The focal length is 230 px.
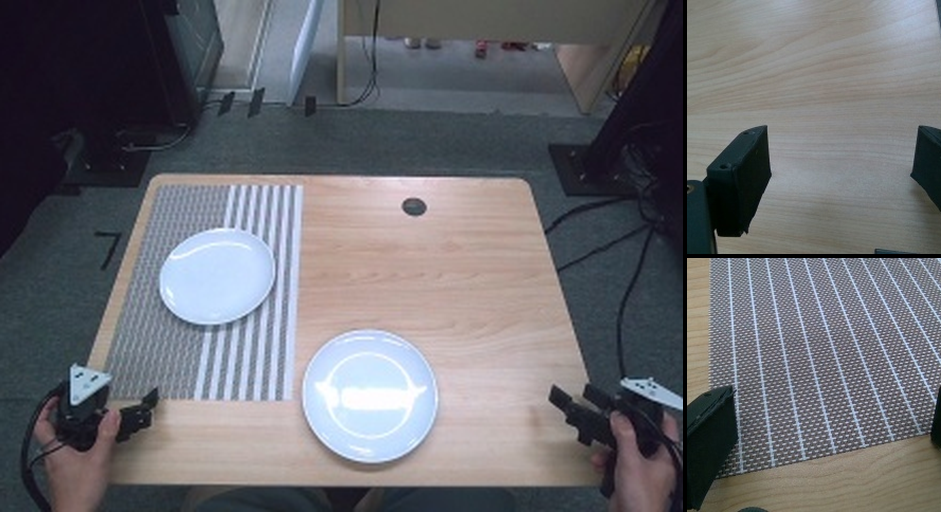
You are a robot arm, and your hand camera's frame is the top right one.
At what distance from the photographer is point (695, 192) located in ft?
0.212

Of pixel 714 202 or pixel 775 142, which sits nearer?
pixel 714 202

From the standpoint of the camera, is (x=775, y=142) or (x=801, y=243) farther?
(x=775, y=142)

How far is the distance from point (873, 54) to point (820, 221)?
0.388 ft

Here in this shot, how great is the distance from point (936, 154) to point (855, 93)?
8.1 cm

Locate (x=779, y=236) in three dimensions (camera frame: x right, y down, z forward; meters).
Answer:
(-0.018, 0.058, 0.121)

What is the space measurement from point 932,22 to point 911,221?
138 millimetres

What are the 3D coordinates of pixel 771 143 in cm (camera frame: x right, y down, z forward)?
(-2.8, 1.1, 15.5)

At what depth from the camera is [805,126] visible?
0.153 meters

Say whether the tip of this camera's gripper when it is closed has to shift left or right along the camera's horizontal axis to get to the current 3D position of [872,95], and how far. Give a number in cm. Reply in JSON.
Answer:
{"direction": "right", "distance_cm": 2.5}

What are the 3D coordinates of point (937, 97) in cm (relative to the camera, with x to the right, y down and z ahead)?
(7.2, -1.7, 13.0)

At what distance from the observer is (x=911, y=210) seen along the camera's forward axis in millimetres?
106

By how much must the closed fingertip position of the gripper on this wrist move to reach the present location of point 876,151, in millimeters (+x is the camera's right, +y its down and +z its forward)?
(22, 7, 14)

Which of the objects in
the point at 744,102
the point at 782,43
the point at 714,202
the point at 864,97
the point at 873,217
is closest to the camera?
the point at 714,202

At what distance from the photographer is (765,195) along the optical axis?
13.6 cm

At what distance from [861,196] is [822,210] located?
0.021 m

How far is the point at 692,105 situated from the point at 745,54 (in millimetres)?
67

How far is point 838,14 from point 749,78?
97mm

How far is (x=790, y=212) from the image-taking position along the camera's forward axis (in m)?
0.126

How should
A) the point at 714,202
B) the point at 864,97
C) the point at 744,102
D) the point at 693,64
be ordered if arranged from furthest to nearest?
the point at 693,64 > the point at 744,102 > the point at 864,97 > the point at 714,202

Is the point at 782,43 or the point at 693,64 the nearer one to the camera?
the point at 782,43

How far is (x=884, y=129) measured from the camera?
0.132 m

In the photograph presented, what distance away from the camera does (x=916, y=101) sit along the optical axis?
5.27 inches

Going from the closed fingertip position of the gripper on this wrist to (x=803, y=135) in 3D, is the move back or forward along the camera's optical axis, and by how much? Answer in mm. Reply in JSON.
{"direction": "forward", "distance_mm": 37}

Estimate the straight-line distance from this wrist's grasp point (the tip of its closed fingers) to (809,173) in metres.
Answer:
0.034

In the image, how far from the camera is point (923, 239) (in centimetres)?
9.8

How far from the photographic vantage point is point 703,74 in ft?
0.743
